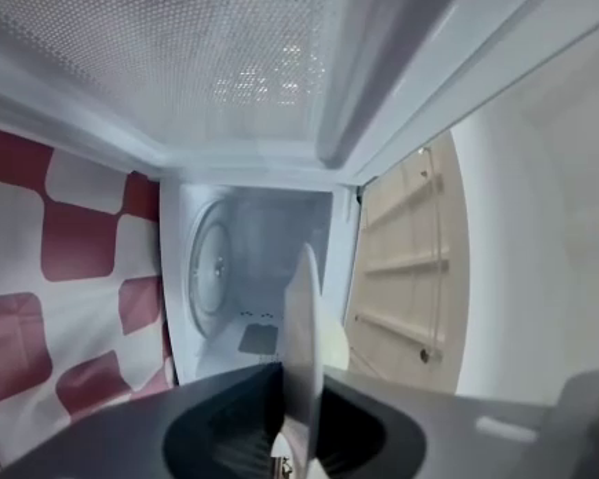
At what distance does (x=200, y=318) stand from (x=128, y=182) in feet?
0.698

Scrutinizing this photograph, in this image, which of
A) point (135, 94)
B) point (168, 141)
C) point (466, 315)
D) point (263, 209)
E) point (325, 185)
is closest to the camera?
point (135, 94)

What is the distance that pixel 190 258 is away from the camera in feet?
0.846

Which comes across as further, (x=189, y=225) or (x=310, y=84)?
(x=189, y=225)

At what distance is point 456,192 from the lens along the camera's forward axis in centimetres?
138.1

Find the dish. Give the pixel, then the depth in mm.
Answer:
(211, 274), 334 mm

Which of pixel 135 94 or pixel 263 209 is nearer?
pixel 135 94

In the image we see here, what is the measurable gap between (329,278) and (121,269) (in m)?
0.238

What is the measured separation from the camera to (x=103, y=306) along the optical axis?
0.488ft

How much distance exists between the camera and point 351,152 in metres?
0.141

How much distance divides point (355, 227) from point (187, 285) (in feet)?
0.755

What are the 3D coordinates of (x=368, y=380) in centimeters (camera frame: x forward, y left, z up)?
(7.5, -3.0, -5.9)

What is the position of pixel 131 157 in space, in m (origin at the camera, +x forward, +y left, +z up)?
(0.145, 0.144, 0.076)

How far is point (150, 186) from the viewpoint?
0.730 ft

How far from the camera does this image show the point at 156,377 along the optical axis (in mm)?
217

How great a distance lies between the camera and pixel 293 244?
1.640 ft

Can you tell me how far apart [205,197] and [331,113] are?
0.771 ft

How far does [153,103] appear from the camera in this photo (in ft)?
0.310
